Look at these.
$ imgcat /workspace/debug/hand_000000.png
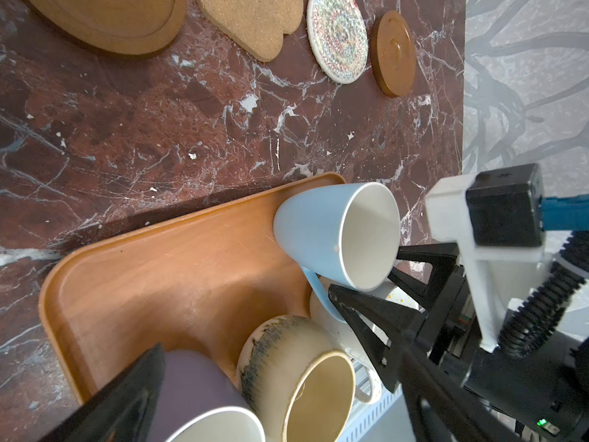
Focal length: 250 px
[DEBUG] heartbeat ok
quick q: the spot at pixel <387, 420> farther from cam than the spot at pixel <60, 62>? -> Yes
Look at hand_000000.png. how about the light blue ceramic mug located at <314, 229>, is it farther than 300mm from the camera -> No
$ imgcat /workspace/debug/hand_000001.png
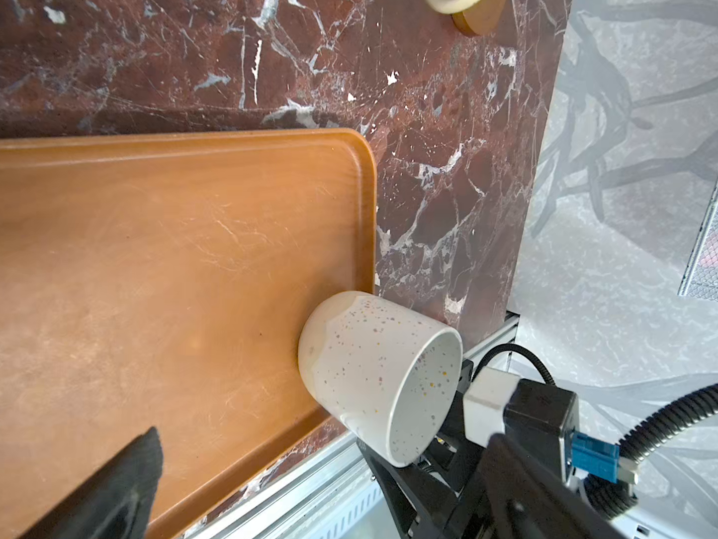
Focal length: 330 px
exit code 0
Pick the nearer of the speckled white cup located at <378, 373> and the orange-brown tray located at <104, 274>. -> The orange-brown tray
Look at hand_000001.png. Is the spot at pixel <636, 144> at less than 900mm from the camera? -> Yes
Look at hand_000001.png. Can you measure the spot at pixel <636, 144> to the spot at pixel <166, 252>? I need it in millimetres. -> 683mm
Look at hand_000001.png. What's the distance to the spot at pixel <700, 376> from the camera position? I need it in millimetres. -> 561mm
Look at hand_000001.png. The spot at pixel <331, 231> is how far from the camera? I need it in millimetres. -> 257mm
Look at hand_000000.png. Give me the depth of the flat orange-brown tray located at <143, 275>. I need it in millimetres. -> 192mm
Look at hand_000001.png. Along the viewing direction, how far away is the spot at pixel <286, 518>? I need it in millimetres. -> 305mm
